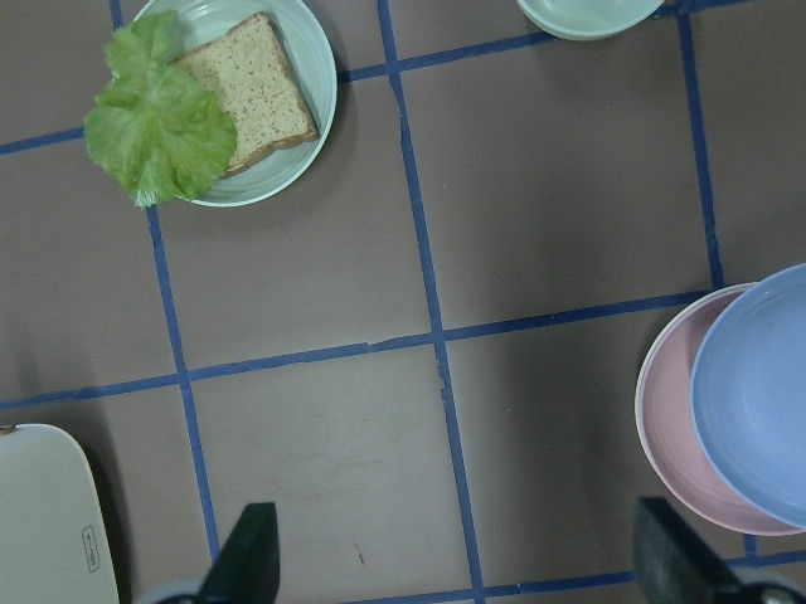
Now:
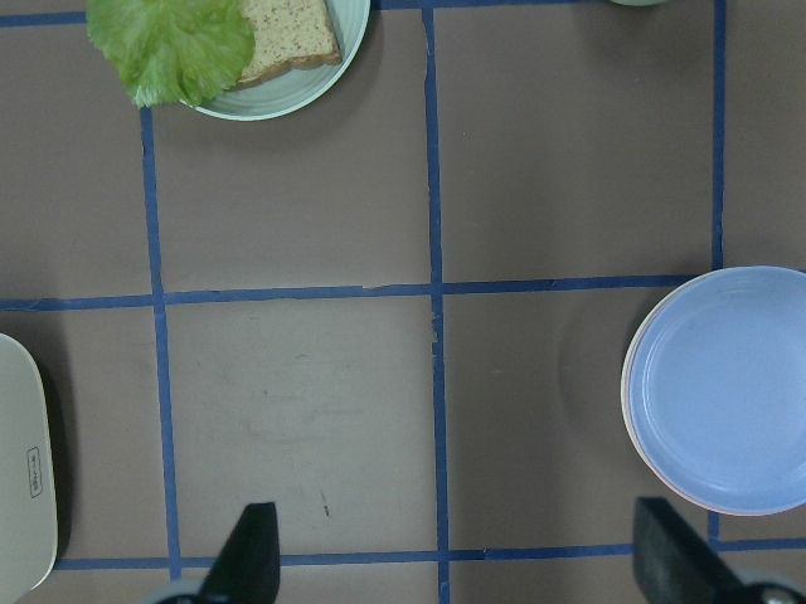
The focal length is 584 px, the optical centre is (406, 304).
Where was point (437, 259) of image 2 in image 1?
[435, 308]
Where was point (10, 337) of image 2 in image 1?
[57, 427]
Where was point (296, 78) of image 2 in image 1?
[280, 158]
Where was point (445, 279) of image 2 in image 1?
[445, 327]
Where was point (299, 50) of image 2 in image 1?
[277, 134]
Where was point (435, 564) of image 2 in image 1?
[471, 601]
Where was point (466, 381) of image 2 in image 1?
[479, 423]
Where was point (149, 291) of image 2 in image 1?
[173, 370]
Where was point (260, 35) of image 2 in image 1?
[241, 126]
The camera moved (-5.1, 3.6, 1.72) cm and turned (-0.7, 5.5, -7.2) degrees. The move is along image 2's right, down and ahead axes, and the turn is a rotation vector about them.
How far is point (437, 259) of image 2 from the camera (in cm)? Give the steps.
Same point in image 1: (435, 308)
Lens distortion: small
With the camera's turn undone = (435, 308) rotated by (0.7, -5.5, 7.2) degrees = (379, 301)
Disparity in x = 379 - 437 = -58 px
Pixels from centre = 379 - 406 = -27 px
Depth = (focal length * move right - pixels from centre * move ahead) / disparity = (584 * (-5.1) - (-27) * 1.72) / (-58) = (-2978.4 - (-46.44)) / (-58) = -2931.96 / (-58) = 50.6 cm
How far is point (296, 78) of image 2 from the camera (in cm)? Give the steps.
Same point in image 1: (280, 158)
Lens distortion: small
With the camera's turn undone = (280, 158) rotated by (0.7, -5.5, 7.2) degrees = (240, 128)
Disparity in x = 240 - 296 = -56 px
Pixels from centre = 240 - 406 = -166 px
Depth = (focal length * move right - pixels from centre * move ahead) / disparity = (584 * (-5.1) - (-166) * 1.72) / (-56) = (-2978.4 - (-285.52)) / (-56) = -2692.88 / (-56) = 48.1 cm
